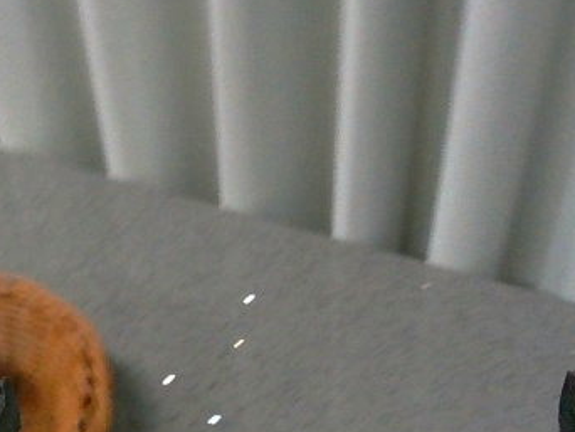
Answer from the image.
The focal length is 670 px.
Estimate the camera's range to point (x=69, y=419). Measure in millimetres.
approx. 317 millimetres
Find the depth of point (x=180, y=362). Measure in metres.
approx. 0.445 metres
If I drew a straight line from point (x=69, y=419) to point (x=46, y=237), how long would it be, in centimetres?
approx. 29.2 centimetres
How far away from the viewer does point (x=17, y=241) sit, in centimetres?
approx. 57.4 centimetres
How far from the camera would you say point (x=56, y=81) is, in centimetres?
approx. 62.7 centimetres
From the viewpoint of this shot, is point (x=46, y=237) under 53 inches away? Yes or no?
yes
